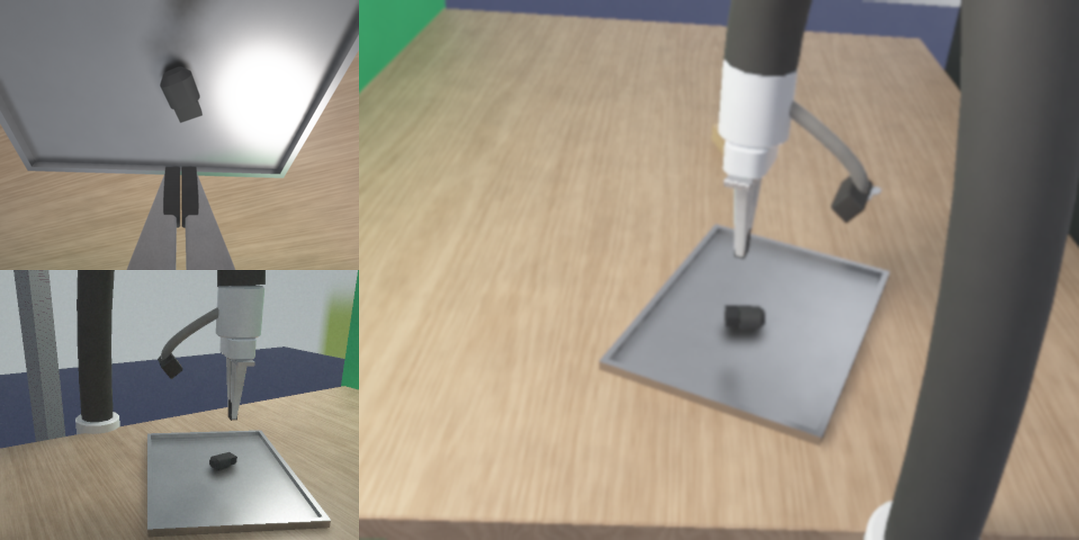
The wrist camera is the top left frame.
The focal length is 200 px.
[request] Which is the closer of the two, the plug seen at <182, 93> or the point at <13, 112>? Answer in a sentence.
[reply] Of the plug seen at <182, 93> and the point at <13, 112>, nearest the camera position is the plug seen at <182, 93>.
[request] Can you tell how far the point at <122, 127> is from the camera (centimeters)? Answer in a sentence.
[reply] The point at <122, 127> lies at roughly 19.9 cm from the camera.
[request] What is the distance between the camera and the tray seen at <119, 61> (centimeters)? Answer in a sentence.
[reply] Along the camera's viewing axis, the tray seen at <119, 61> is 15.9 cm out.
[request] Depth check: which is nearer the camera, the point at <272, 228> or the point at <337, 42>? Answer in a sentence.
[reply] Between the point at <272, 228> and the point at <337, 42>, the one more in the foreground is the point at <337, 42>.
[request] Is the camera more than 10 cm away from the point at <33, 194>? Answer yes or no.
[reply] Yes
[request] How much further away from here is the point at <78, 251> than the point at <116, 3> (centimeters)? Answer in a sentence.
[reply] With the point at <116, 3> set to zero depth, the point at <78, 251> sits at 23.9 cm.
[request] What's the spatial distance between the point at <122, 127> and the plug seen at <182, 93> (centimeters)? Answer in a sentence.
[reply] Between the point at <122, 127> and the plug seen at <182, 93>, the distance is 7.6 cm.
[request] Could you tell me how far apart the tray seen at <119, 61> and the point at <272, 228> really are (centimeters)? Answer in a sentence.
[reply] Measured point to point, the tray seen at <119, 61> and the point at <272, 228> are 34.5 cm apart.
